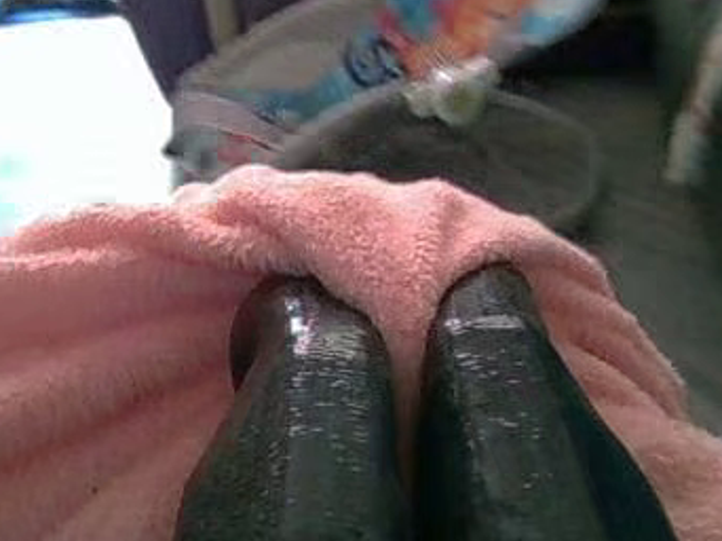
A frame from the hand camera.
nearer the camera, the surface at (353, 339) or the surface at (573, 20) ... the surface at (353, 339)
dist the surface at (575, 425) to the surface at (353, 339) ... 0.019m
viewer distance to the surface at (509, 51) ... 1.134m
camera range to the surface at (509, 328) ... 0.075m
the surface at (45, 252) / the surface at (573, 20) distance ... 1.117m
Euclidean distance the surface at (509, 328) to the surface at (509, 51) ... 1.114m
